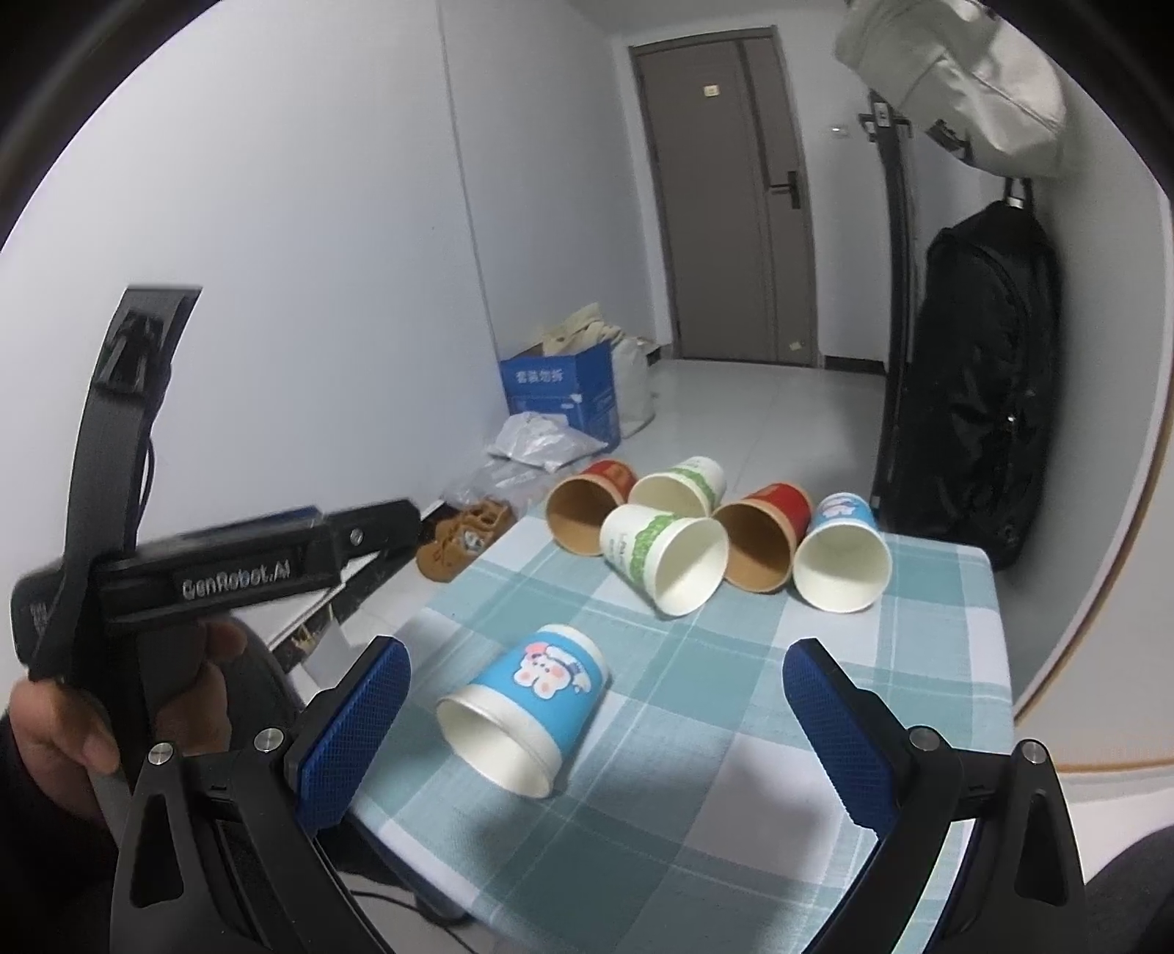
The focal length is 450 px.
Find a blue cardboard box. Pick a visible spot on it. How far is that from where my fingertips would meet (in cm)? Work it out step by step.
Where the fingertips would meet: at (602, 633), depth ≈ 12.9 cm
Blue cardboard box: at (572, 385), depth ≈ 129.2 cm
Ahead = object depth - fingertip depth = 129.2 - 12.9 = 116.3 cm
Right of the fingertips ≈ -7.6 cm
Down from the fingertips ≈ -39.9 cm
Distance = √(ahead² + right² + down²) = √(116.3² + (-7.6)² + (-39.9)²) = 123.2 cm
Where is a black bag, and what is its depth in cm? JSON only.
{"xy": [976, 412], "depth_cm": 31.4}
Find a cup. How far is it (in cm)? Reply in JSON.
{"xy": [519, 720], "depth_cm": 18.3}
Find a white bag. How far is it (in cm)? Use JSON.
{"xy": [629, 362], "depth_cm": 149.3}
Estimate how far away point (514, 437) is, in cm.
130.4
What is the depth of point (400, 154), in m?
0.838
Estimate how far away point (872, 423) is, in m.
1.499
